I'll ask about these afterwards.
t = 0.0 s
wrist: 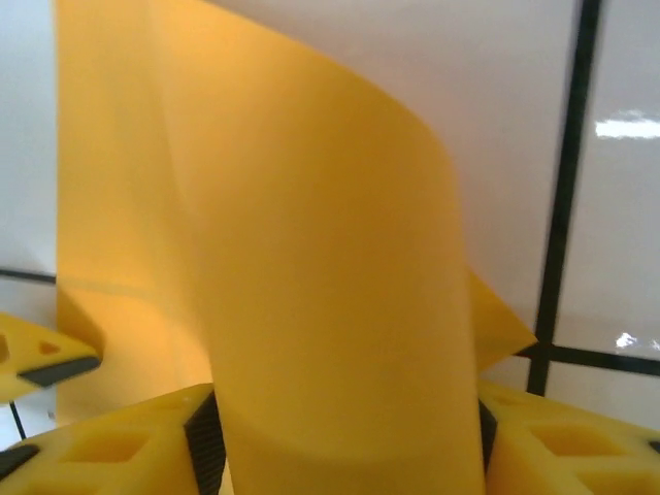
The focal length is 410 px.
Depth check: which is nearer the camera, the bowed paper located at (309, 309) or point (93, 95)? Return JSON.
{"result": "bowed paper located at (309, 309)"}
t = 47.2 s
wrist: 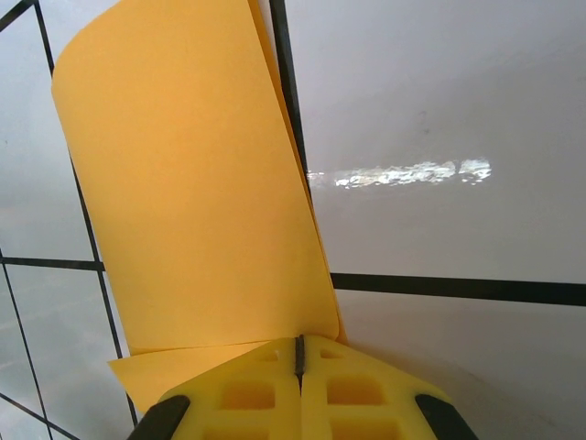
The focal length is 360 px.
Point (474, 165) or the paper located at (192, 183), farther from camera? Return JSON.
{"result": "paper located at (192, 183)"}
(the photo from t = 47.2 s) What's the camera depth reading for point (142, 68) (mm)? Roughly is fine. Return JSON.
{"result_mm": 104}
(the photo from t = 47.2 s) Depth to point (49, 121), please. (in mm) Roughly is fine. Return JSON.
{"result_mm": 140}
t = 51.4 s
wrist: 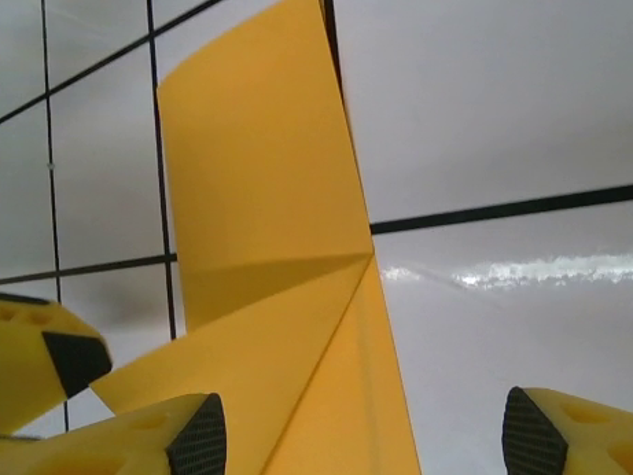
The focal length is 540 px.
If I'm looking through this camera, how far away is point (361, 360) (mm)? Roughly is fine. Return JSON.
{"result_mm": 175}
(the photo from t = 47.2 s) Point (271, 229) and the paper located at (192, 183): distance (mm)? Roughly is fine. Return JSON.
{"result_mm": 29}
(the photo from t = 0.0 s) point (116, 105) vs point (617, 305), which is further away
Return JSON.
{"result": "point (116, 105)"}
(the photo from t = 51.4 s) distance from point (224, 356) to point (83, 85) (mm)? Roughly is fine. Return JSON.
{"result_mm": 165}
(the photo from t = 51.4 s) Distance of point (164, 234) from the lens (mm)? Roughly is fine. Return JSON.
{"result_mm": 240}
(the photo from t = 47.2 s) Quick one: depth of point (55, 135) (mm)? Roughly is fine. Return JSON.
{"result_mm": 140}
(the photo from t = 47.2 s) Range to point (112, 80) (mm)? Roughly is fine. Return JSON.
{"result_mm": 113}
